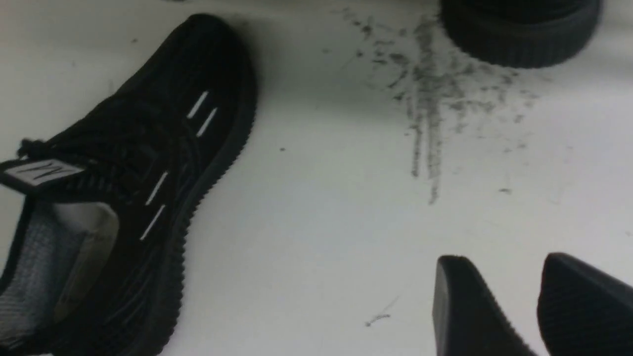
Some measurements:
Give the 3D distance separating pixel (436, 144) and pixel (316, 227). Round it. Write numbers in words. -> Four inches
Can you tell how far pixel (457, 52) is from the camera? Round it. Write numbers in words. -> Fourteen inches
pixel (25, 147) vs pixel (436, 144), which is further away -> Pixel (436, 144)
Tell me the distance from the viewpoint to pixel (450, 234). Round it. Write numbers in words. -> Twelve inches
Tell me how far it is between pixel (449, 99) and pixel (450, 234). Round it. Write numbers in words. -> Four inches
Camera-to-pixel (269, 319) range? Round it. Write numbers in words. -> Twelve inches
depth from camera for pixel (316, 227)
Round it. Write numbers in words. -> Thirteen inches
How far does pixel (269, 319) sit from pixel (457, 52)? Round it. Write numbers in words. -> Ten inches
